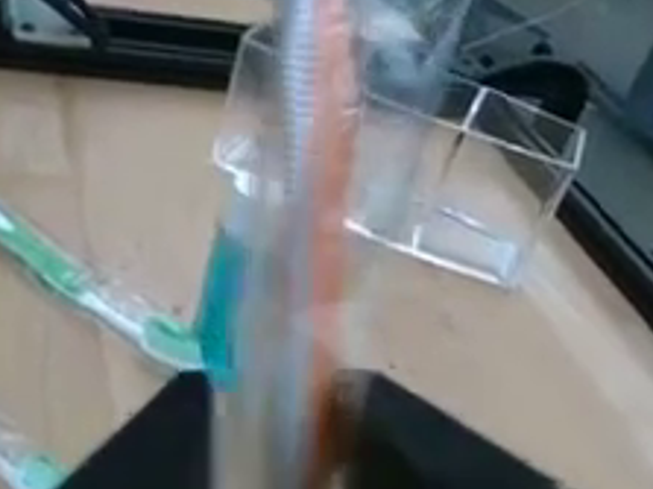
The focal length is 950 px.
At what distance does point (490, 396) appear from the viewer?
17.48 inches

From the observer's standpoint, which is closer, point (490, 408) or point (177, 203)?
point (490, 408)

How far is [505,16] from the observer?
3.456 metres

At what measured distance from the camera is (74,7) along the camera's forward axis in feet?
1.925

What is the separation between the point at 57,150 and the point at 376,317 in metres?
0.194

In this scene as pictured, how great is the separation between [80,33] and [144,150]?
0.353ft

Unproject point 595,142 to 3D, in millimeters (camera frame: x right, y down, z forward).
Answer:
(823, -321, 3102)

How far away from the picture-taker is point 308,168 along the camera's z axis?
0.348ft

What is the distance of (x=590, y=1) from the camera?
395.3 cm

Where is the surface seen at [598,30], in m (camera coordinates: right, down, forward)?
(1.003, -0.805, 3.732)

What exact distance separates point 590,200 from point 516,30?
300.2cm

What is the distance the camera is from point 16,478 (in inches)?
12.46

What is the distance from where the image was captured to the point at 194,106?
0.592 metres

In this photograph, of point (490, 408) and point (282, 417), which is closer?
point (282, 417)

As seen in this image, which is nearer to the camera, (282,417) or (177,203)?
(282,417)

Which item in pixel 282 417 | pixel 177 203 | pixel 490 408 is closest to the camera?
pixel 282 417

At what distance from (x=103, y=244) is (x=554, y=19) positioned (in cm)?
350.1

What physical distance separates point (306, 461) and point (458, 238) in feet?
1.435

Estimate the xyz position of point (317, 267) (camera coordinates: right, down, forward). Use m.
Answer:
(-0.001, 0.003, 0.106)

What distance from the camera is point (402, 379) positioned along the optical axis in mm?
434

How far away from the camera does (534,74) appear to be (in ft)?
2.300

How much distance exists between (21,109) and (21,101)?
1.2 centimetres

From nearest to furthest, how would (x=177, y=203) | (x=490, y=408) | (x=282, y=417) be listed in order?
(x=282, y=417), (x=490, y=408), (x=177, y=203)
